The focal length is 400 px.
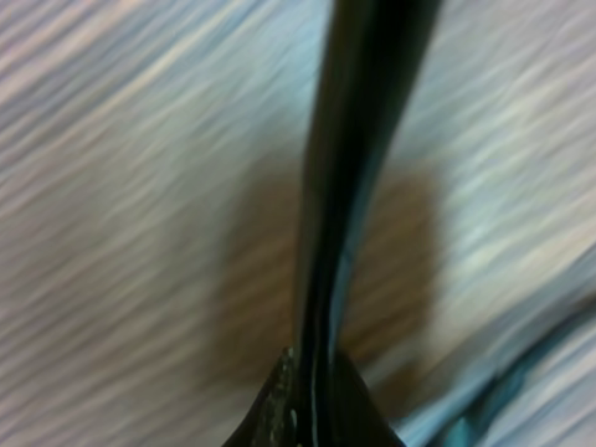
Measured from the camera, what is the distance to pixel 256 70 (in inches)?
3.70

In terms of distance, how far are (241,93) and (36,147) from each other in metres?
0.050

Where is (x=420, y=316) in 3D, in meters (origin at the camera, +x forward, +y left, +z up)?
(0.096, -0.030, -0.023)

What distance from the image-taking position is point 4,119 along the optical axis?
0.099 meters

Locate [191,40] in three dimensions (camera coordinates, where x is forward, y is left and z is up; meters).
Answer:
(0.094, 0.024, 0.042)

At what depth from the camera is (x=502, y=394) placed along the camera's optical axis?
0.316ft

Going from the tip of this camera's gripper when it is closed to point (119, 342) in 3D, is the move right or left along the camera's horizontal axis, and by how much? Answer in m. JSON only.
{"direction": "left", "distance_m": 0.050}

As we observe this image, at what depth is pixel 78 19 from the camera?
0.315 ft

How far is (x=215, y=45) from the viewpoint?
0.094 meters

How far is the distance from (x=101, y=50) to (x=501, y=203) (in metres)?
0.101

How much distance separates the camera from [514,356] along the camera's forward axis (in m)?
0.095

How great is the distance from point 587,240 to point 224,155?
90mm

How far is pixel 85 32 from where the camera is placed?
3.78 inches

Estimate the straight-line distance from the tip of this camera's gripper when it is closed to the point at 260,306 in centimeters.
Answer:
2.1

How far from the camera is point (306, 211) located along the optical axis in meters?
0.096

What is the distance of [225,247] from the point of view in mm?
98

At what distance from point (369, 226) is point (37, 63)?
87mm

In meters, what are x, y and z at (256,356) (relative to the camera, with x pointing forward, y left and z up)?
(0.100, 0.010, -0.033)

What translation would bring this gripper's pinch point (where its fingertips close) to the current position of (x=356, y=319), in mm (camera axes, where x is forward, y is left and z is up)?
(3, -8, 11)

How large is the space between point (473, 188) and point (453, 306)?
0.095 ft

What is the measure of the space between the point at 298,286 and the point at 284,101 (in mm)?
44
